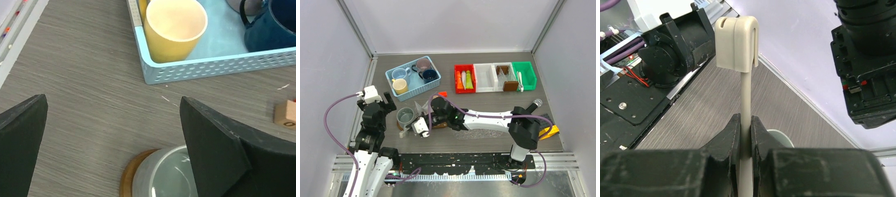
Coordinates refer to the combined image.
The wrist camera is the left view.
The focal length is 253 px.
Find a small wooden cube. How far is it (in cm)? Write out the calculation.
Pixel: (291, 113)
Endpoints: (291, 100), (291, 121)
Apparent span = 121 - 100 = 21 px
Physical span: about 3.1 cm
Depth = focal length * physical span / apparent span = 253 * 3.1 / 21 = 37.3 cm
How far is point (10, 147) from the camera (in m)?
0.101
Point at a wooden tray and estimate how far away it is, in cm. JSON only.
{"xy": [126, 183], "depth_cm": 32.0}
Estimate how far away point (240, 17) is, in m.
0.420
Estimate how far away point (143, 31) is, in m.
0.337
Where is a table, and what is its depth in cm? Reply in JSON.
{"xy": [91, 59], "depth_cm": 41.3}
